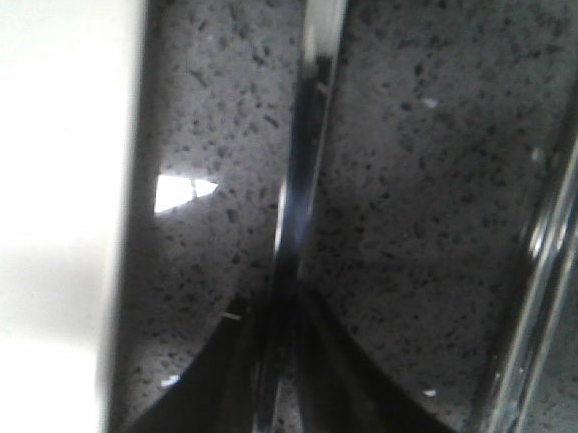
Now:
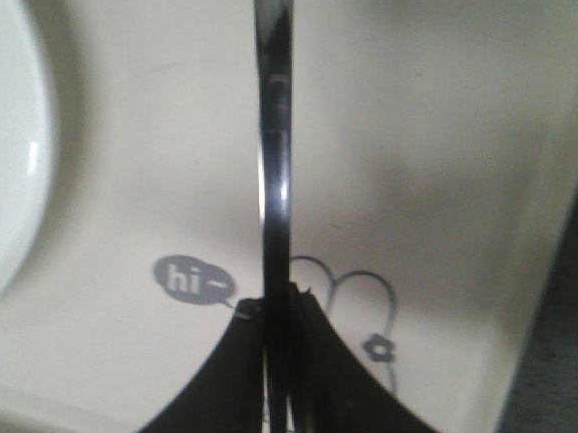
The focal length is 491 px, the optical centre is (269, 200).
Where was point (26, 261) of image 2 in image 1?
out of view
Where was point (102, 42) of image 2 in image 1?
out of view
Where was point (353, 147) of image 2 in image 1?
out of view
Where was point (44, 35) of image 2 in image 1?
out of view
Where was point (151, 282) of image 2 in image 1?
out of view
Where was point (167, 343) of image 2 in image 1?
out of view
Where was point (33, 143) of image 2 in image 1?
out of view
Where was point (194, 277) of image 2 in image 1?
out of view
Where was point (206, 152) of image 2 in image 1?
out of view
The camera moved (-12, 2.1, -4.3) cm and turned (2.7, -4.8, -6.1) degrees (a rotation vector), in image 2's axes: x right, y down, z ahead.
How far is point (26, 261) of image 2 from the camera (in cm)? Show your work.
Same point in image 1: out of view, so can't triangulate
Depth by eye: about 19.3 cm
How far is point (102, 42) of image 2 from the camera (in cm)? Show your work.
Same point in image 1: out of view, so can't triangulate
Depth by eye: about 17.3 cm
